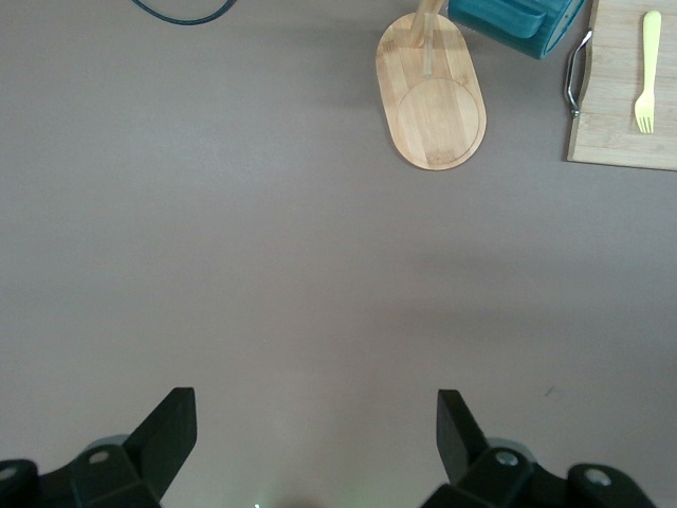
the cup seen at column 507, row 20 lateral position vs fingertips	Right by 6.0 inches
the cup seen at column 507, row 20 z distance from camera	13.7 inches
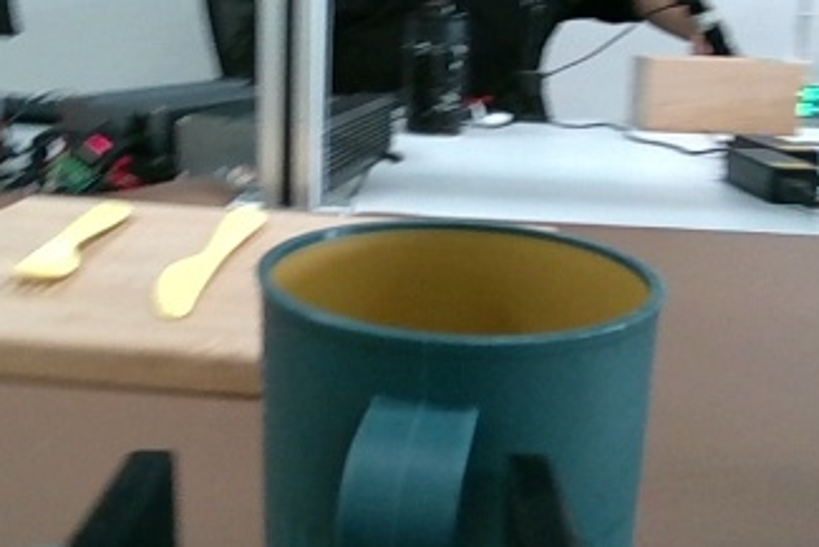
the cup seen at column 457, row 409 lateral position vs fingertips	Right by 0.8 inches
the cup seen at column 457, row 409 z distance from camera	6.4 inches
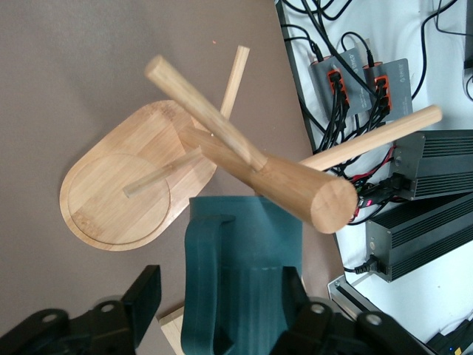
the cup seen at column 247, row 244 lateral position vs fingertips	Right by 0.6 inches
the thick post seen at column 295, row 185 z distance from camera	5.2 inches
